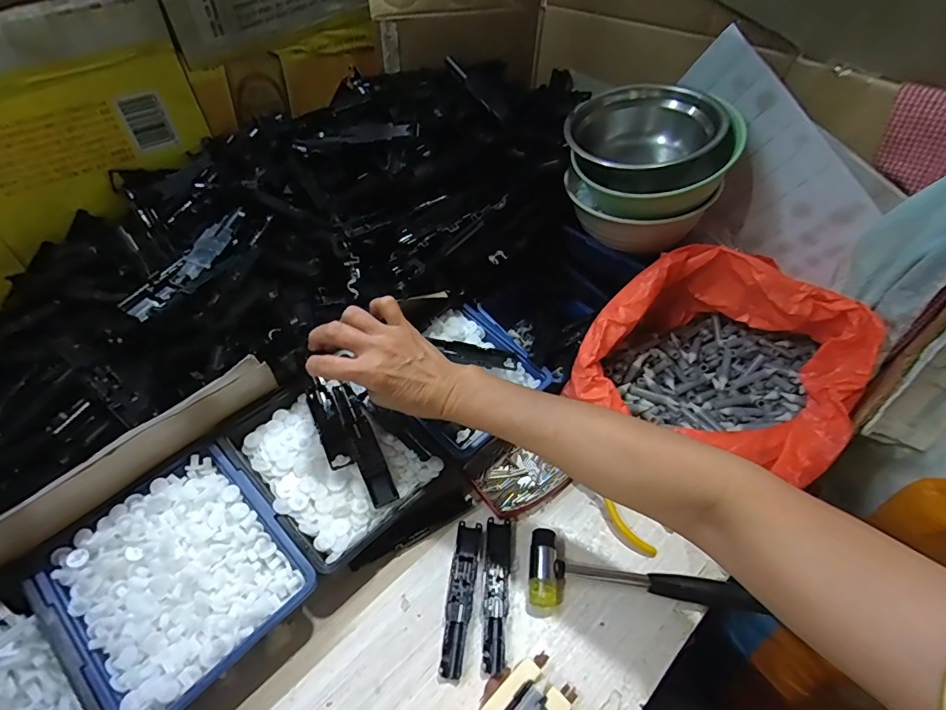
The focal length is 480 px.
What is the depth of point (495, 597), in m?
0.409
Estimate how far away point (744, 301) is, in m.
0.417
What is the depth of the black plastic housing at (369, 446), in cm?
42.6
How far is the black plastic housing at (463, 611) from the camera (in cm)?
40.8
